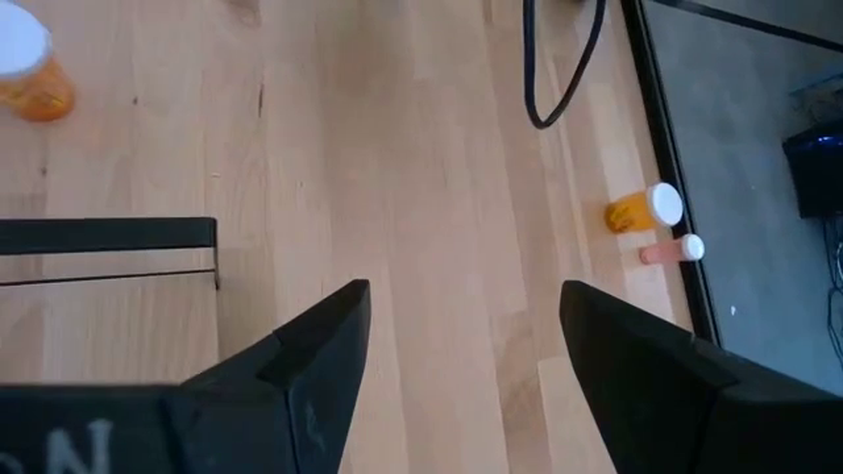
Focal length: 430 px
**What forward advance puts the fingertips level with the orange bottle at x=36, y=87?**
7.0 inches

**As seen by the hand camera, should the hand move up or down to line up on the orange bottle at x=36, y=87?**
up

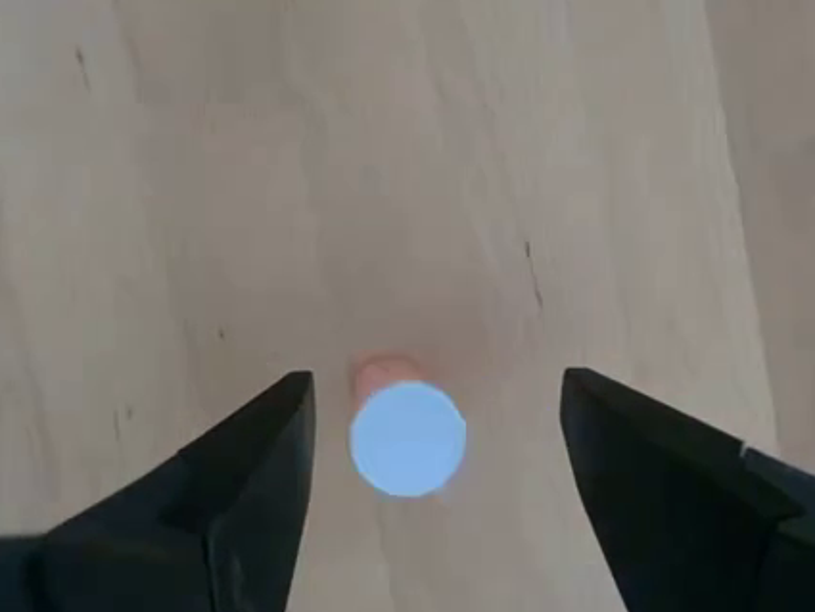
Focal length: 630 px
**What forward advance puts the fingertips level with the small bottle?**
1.0 inches

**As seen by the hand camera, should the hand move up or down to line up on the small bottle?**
down

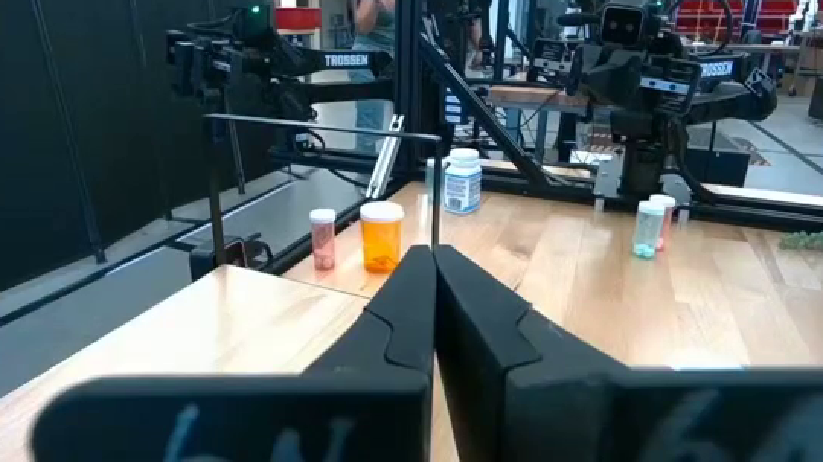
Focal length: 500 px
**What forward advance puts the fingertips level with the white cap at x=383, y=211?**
14.8 inches

